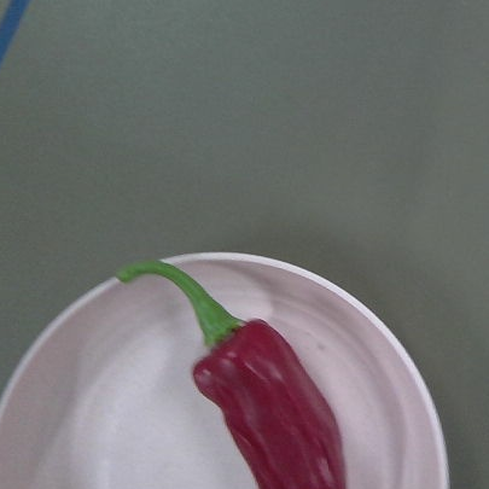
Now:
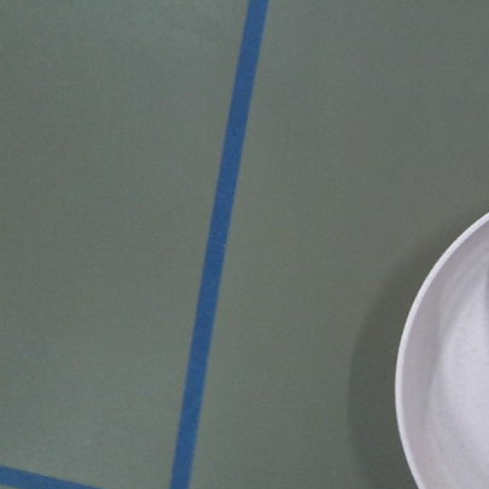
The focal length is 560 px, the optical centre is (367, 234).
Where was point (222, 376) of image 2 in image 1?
out of view
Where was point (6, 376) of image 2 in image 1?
out of view
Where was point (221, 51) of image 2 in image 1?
out of view
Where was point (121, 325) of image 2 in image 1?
out of view
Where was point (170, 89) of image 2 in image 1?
out of view
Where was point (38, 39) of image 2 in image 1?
out of view
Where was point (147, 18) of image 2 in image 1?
out of view
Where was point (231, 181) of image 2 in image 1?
out of view
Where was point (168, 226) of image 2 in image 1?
out of view
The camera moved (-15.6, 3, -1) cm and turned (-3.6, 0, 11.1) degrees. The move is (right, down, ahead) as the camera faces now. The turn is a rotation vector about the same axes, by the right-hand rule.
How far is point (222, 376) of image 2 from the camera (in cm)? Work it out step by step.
Same point in image 1: out of view, so can't triangulate
Depth by eye ≈ 29.1 cm
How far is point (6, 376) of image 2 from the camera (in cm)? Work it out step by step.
Same point in image 1: out of view, so can't triangulate
Depth by eye ≈ 30.1 cm
